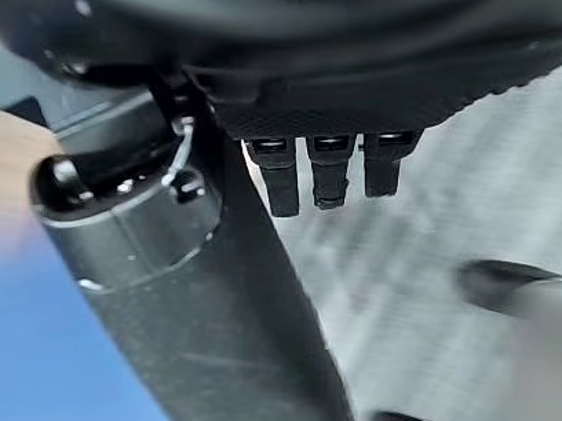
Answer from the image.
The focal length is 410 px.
Question: what is distance of the spot at pixel (208, 317) to the camera
(in inches) No need to be exact.
Answer: 3

Question: From where this photo was taken, how far away is the spot at pixel (135, 244)? (in inches) No need to be exact.
Answer: 3

Question: Determine the distance from the spot at pixel (194, 333) to the spot at pixel (357, 117). (in inches) No need to be exact.
Answer: 2

Question: Compute the norm of the vector from the spot at pixel (113, 186) to the spot at pixel (138, 328). (in inches) No need to be exact.
Answer: 1

Question: What depth does the camera see the spot at pixel (113, 186) at? (in inches) No need to be exact.
Answer: 3

Question: I want to know how far the spot at pixel (357, 117) is from the camera. (in inches) No need to be exact.
Answer: 3

Question: Depth reading at the spot at pixel (138, 328)? (in inches) No need to be exact.
Answer: 3

